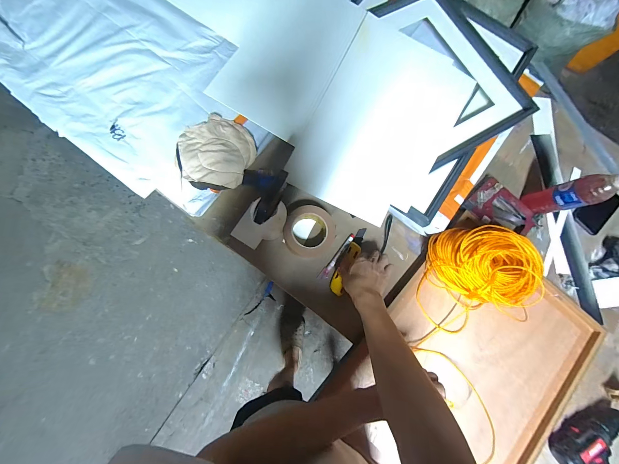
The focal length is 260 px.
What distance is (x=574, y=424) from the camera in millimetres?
587

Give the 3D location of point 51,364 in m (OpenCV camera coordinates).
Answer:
(-1.187, 0.611, 1.198)

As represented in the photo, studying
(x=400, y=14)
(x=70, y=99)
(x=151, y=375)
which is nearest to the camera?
(x=70, y=99)

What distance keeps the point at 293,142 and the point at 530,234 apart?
2.142 ft

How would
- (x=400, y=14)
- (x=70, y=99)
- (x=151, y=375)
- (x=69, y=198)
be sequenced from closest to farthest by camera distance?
(x=70, y=99) < (x=400, y=14) < (x=151, y=375) < (x=69, y=198)

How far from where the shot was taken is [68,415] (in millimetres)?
1193

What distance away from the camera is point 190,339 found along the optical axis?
126.3 cm

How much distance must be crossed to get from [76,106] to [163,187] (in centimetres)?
25.7

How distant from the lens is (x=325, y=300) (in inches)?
24.21

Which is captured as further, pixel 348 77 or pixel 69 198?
pixel 69 198

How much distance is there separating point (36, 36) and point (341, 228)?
0.82 metres

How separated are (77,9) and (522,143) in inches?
46.38

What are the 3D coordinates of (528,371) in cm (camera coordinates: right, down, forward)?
(51.3, 32.8, 60.9)

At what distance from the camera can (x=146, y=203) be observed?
136.6 centimetres

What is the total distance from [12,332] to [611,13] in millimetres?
2878

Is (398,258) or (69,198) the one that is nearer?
(398,258)

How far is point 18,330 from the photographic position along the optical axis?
4.116 ft

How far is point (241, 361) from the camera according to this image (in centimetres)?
123.9

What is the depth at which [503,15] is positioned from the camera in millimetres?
1100

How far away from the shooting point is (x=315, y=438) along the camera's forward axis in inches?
16.29

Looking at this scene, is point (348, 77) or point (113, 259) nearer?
point (348, 77)

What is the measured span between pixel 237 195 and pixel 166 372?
1102 millimetres

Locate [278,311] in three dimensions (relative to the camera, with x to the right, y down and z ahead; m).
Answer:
(-0.156, 0.397, 1.301)
